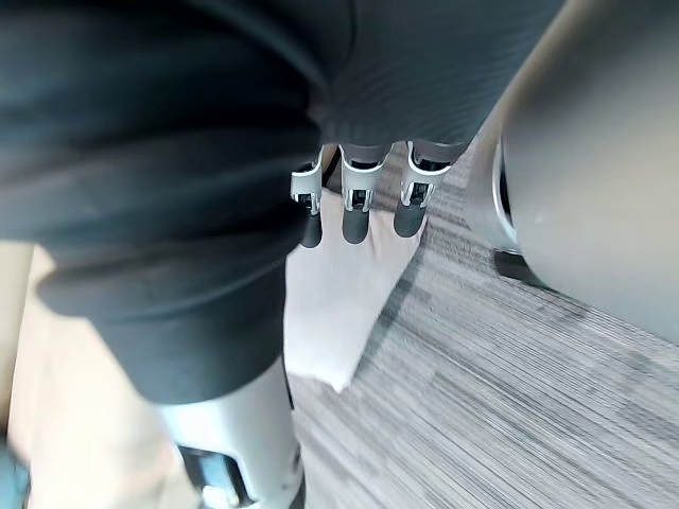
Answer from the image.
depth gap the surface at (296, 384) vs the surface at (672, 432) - 427 mm
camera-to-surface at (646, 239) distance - 113 mm
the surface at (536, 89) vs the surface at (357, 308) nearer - the surface at (536, 89)
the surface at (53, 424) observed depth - 760 mm
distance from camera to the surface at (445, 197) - 629 mm
